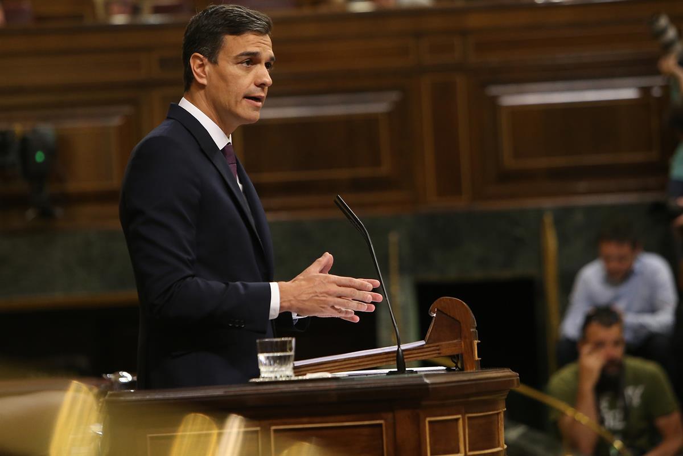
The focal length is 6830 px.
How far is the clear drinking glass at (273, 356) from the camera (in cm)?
1205.5
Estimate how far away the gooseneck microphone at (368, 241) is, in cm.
1218.1
